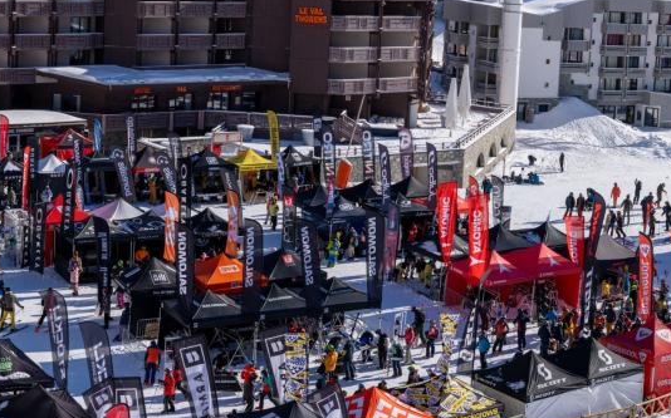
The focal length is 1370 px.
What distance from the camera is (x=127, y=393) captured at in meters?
25.2

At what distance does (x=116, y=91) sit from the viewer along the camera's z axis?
6019 cm

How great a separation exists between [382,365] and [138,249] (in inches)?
394

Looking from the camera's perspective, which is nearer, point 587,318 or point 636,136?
point 587,318

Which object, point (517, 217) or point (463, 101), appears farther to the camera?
point (463, 101)

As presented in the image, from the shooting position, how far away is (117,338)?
3581cm

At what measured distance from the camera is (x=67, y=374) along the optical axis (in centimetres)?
2924

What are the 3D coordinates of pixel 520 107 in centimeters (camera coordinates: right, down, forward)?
(1077, -591, 7974)

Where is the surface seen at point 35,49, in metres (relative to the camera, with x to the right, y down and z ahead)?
(-13.56, -7.22, 61.85)

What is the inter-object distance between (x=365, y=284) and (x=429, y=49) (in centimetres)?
3086

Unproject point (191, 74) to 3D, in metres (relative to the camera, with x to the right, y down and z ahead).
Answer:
(-6.55, -6.12, 62.37)

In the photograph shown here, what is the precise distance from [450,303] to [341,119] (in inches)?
786

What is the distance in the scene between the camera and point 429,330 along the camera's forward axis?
3656cm

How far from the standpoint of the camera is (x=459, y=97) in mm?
66649

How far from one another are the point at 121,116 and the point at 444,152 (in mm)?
14126

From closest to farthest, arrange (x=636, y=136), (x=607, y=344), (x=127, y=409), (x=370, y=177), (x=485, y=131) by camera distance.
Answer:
1. (x=127, y=409)
2. (x=607, y=344)
3. (x=370, y=177)
4. (x=485, y=131)
5. (x=636, y=136)

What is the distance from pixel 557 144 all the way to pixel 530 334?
3443 cm

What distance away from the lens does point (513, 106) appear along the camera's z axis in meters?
72.4

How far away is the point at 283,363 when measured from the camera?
32119 millimetres

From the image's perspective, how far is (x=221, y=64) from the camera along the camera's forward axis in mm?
66074

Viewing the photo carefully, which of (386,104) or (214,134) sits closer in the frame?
(214,134)

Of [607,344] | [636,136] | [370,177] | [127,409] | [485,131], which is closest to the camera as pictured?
[127,409]

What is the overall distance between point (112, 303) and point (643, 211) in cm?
2167
